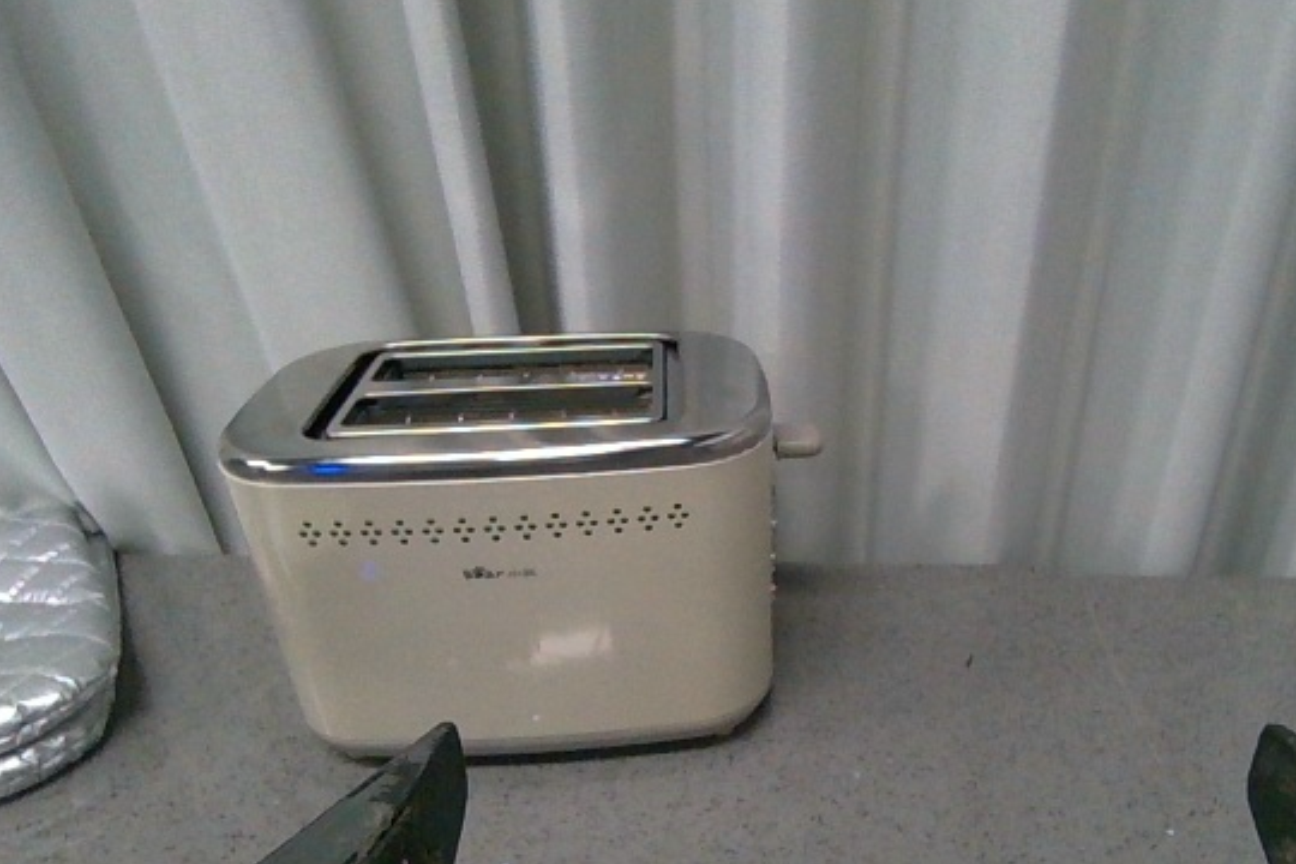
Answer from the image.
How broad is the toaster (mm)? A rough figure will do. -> around 240 millimetres
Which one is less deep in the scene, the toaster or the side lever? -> the toaster
